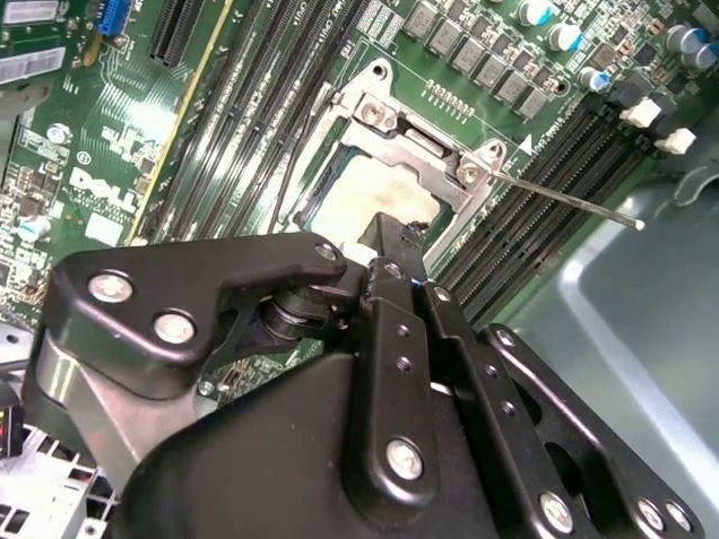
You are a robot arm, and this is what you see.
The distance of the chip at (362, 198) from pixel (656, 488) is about 13.1 cm.
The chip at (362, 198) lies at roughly 18.1 cm from the camera.
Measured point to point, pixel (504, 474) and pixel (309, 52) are 14.5 cm apart.
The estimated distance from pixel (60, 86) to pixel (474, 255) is 17.7 cm.
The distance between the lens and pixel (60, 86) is 16.0 cm.
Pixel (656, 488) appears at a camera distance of 8.6 cm.
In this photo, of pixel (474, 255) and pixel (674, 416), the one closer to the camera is pixel (674, 416).
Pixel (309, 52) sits 15.7 cm from the camera.
